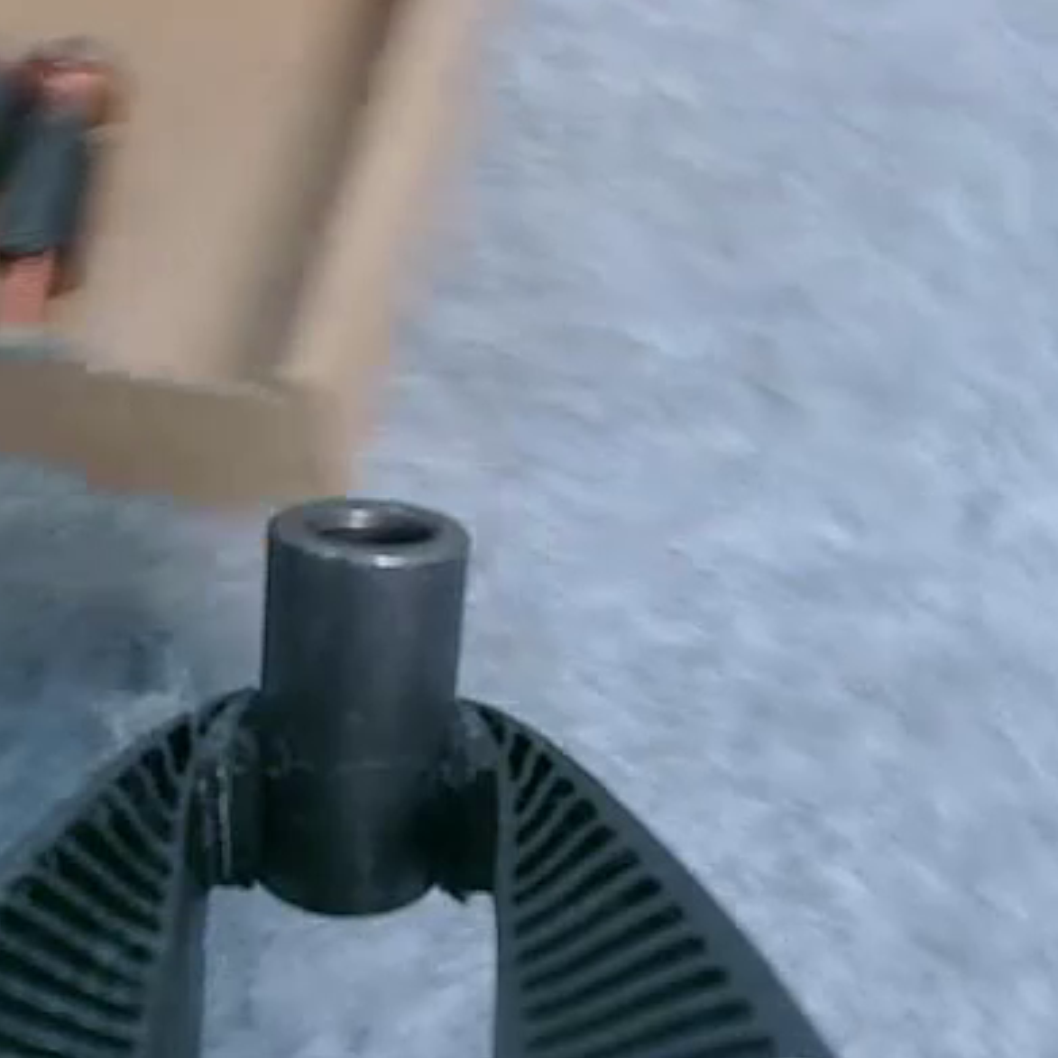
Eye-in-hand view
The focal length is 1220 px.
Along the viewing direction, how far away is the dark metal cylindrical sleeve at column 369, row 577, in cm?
10.8 centimeters
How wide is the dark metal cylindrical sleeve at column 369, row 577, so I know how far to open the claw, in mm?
19 millimeters
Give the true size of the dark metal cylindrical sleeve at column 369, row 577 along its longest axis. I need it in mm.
39 millimeters
